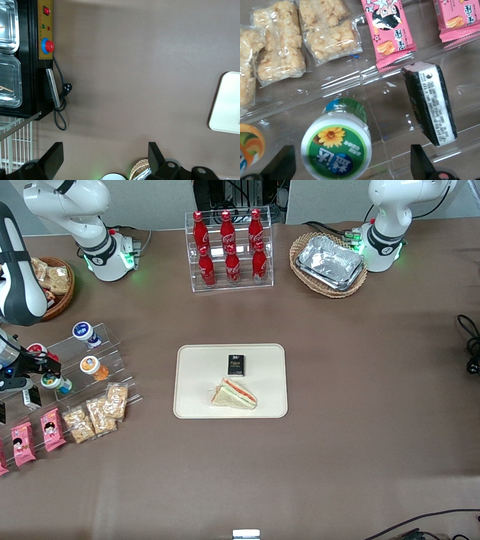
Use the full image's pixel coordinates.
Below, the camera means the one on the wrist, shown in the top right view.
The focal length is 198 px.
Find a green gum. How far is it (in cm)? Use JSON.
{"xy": [336, 148], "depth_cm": 14.9}
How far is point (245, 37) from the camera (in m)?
0.249
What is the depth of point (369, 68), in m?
0.310
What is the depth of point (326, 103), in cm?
31.6
